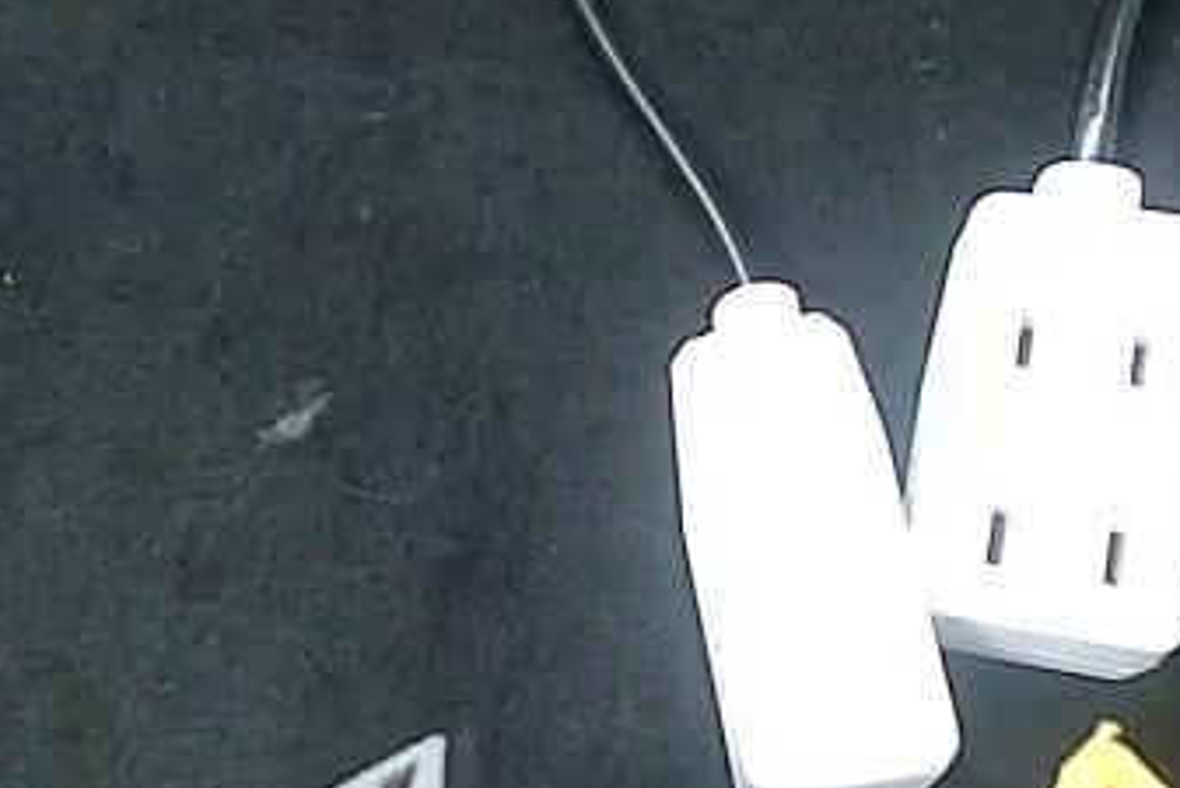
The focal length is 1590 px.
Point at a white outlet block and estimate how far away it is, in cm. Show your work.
Location: (1069, 401)
Edge pixels: (1038, 662), (1098, 165)
Size in pixels = sqrt((1098 - 1038)^2 + (662 - 165)^2) = 501 px
True size: about 5.5 cm
Distance = focal length * true size / size in pixels = 1590 * 5.5 / 501 = 17.5 cm
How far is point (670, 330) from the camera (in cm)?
18.4
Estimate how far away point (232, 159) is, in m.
0.192
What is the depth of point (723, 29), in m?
0.192
